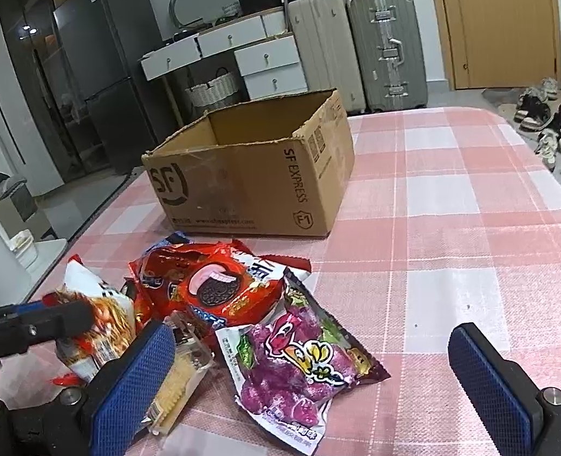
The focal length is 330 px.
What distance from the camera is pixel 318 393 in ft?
0.616

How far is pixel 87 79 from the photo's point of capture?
2.324 metres

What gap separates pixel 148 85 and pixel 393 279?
9.105ft

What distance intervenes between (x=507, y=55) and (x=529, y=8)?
49.9cm

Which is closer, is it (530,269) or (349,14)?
(530,269)

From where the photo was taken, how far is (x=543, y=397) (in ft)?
0.183

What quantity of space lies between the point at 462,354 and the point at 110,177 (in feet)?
11.239

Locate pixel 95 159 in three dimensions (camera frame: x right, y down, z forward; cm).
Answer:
(-187.6, -68.6, 292.8)

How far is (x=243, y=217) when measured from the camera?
0.381 metres

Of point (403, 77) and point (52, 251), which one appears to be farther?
point (403, 77)

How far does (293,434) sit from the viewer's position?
0.183 meters

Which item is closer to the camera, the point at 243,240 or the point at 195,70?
the point at 243,240

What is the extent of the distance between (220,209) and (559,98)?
2.473 metres

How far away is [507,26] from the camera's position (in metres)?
1.832

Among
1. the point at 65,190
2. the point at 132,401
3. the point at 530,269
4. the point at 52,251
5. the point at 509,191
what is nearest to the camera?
the point at 132,401

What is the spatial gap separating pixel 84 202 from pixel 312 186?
121.05 inches

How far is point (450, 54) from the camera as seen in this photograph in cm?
217.6

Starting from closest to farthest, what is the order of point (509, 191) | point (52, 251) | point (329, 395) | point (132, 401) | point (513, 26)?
point (132, 401), point (329, 395), point (509, 191), point (52, 251), point (513, 26)

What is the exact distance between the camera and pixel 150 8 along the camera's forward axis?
2320 mm

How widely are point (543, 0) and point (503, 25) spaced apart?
19.03 inches

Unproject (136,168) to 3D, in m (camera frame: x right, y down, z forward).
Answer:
(-1.332, -0.547, 2.827)

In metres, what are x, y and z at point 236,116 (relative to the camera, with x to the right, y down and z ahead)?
(-0.072, -0.176, 0.504)

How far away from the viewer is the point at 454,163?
1.338 ft
